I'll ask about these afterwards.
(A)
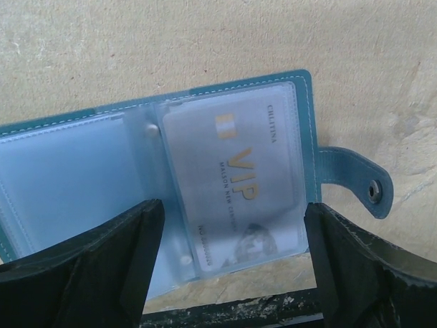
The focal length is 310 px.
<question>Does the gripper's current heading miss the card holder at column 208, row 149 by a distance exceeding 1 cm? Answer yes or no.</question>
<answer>yes</answer>
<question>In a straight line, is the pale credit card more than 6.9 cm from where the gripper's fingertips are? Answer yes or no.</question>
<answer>no</answer>
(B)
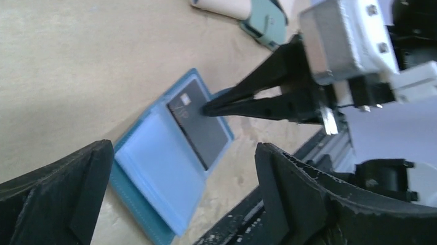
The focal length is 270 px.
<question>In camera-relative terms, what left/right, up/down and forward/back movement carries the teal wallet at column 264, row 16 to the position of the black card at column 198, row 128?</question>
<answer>left 10.3 cm, down 16.0 cm, back 12.9 cm</answer>
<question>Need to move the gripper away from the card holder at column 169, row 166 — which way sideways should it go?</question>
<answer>right</answer>
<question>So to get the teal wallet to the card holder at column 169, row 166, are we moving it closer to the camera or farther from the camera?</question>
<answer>closer</answer>
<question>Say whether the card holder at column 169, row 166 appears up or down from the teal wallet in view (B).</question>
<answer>down</answer>
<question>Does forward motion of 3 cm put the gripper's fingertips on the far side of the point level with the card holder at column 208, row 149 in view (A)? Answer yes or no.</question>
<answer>yes</answer>
